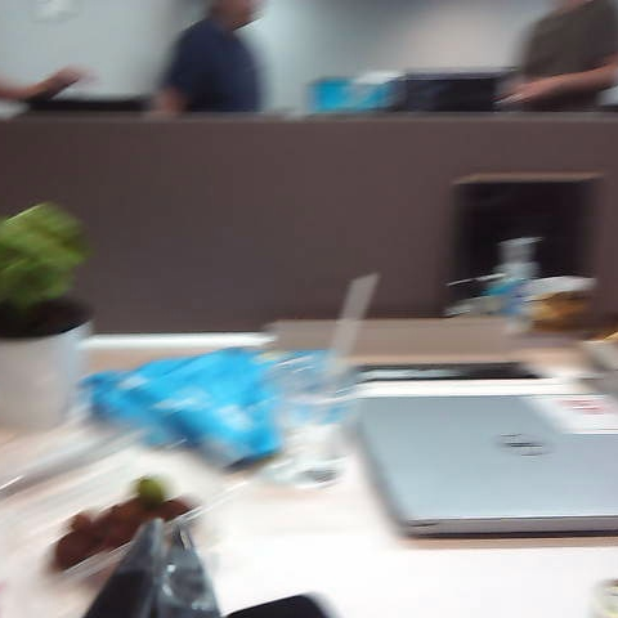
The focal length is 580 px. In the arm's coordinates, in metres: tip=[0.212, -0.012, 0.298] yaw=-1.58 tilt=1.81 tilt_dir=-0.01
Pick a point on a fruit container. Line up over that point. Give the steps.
Fruit container: at (117, 528)
Spot straight below the gripper: below the picture
Offset right in the picture ≈ -0.079 m
Offset up in the picture ≈ 0.324 m
Picture right, in the arm's axes = (cos(yaw), sin(yaw)) = (cos(-1.58), sin(-1.58)) = (-0.009, -1.000)
Picture up, in the arm's axes = (-sin(yaw), cos(yaw)) = (1.000, -0.009)
Move = offset right · picture right + offset up · picture up = -0.079 · (-0.009, -1.000) + 0.324 · (1.000, -0.009) = (0.325, 0.076) m
New position = tip + move = (0.212, -0.012) + (0.325, 0.076) = (0.537, 0.064) m
Length of the move = √(0.325² + 0.076²) = 0.334 m
Lined up already (within 0.02 m)? 0.334 ≥ 0.02, so no
